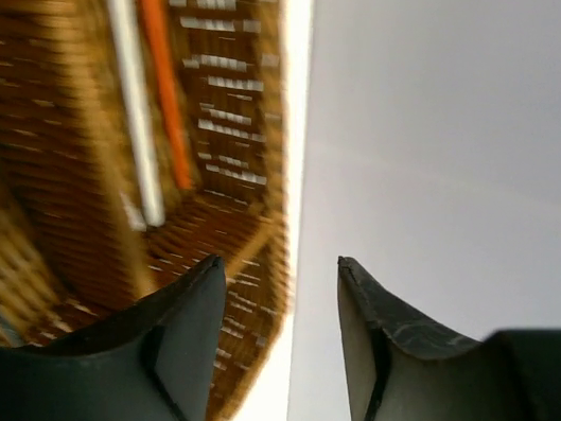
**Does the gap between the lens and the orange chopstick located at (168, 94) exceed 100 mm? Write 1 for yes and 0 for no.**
1

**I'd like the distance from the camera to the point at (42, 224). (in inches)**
6.3 in.

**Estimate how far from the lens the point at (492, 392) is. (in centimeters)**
3.7 cm.

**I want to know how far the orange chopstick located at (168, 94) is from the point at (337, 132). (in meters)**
0.201 m.

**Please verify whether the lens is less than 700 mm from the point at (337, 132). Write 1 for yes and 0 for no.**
1

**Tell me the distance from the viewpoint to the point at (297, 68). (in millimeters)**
342 mm.

